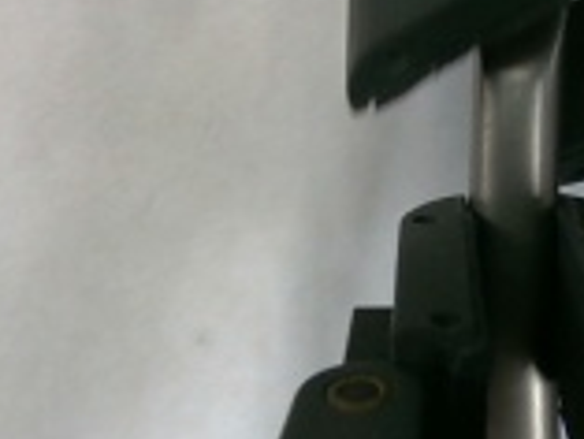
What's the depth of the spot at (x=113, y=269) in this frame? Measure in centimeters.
14.3 cm
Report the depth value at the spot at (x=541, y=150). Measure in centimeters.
8.6 cm
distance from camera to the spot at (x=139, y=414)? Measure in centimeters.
14.6 cm
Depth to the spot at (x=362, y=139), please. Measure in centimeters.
14.3 cm
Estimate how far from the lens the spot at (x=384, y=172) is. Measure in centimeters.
14.4 cm
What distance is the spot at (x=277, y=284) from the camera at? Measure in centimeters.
14.5 cm
